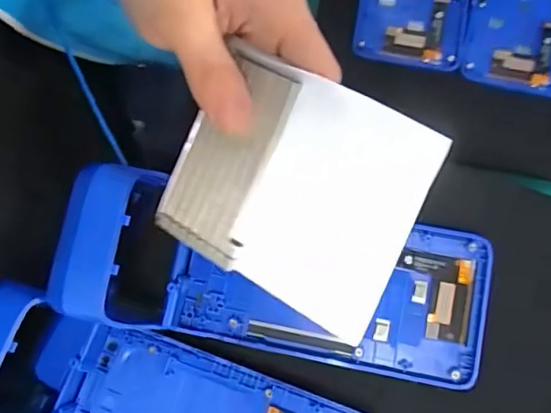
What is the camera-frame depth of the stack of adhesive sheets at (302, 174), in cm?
24.7
